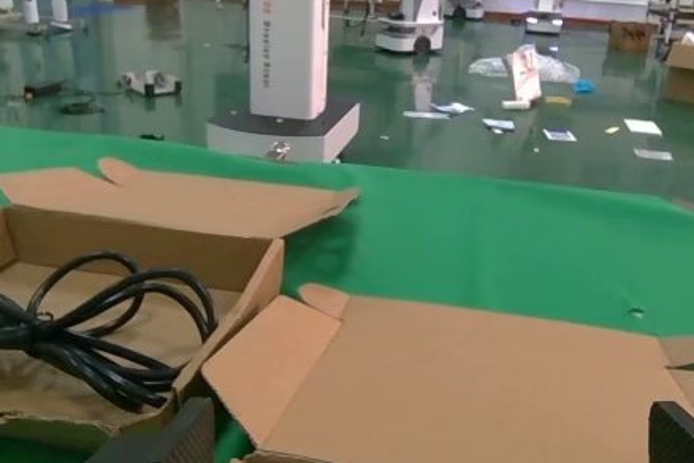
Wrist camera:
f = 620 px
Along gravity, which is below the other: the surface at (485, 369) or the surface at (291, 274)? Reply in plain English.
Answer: It's the surface at (291, 274).
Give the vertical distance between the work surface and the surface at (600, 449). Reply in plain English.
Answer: Its height is 3.4 centimetres.
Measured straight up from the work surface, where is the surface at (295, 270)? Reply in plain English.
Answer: Its height is 0.0 centimetres.
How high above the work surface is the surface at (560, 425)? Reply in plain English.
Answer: Its height is 3.2 centimetres.
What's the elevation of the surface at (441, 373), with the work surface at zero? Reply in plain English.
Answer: Its height is 2.6 centimetres.
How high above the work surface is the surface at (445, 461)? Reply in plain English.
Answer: Its height is 4.7 centimetres.
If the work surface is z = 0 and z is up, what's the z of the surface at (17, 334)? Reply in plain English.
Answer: It's 4.2 centimetres up.
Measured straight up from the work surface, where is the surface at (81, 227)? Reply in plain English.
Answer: It's 4.0 centimetres up.
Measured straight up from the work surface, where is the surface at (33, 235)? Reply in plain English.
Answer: Its height is 2.7 centimetres.
